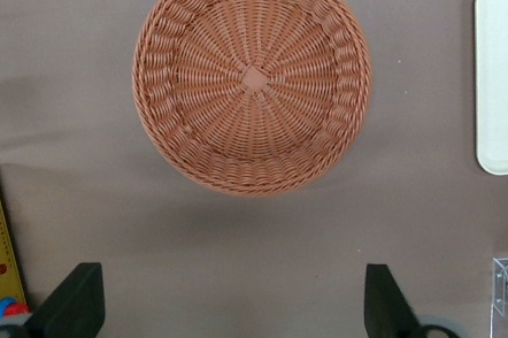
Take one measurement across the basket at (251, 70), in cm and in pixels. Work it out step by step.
Real size: about 29.1 cm
Edge pixels: (132, 75), (369, 75)
Apparent size = 369 - 132 = 237 px
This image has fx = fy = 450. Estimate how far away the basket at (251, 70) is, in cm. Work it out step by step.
Depth = focal length * real size / apparent size = 450 * 29.1 / 237 = 55.3 cm
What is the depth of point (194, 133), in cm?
60.1
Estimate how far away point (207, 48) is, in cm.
58.3
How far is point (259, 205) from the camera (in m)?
0.634
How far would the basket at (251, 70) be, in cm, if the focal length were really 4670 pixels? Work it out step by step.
Depth = focal length * real size / apparent size = 4670 * 29.1 / 237 = 573.4 cm
